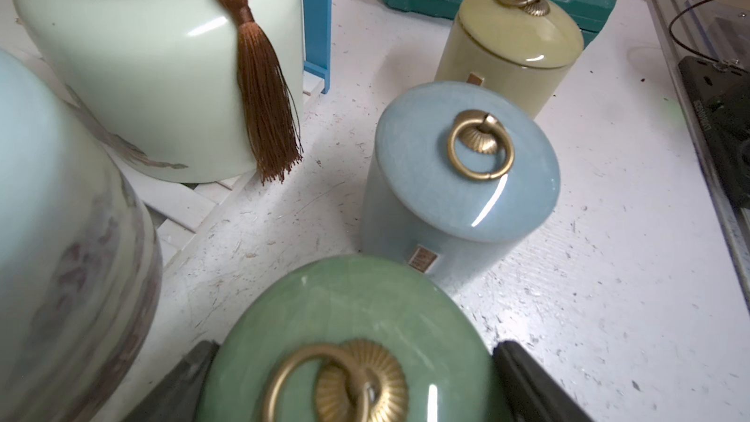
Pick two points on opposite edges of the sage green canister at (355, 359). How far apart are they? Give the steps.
Physical span ≈ 7.1 cm
Opposite edges: (214, 359), (491, 359)
Span in pixels = 491 - 214 = 277 px
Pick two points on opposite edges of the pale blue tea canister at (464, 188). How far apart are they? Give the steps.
Physical span ≈ 6.9 cm
Opposite edges: (375, 149), (541, 222)
Span in pixels = √((541 - 375)² + (222 - 149)²) = 181 px
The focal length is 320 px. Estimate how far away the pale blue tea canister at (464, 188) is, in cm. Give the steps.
Depth = focal length × physical span / span in pixels = 320 × 6.9 / 181 = 12.2 cm
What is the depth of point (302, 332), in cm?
7.7
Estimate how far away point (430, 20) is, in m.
0.355
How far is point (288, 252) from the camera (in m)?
0.189
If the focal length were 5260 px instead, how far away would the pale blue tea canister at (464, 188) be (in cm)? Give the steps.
Depth = focal length × physical span / span in pixels = 5260 × 6.9 / 181 = 200.5 cm
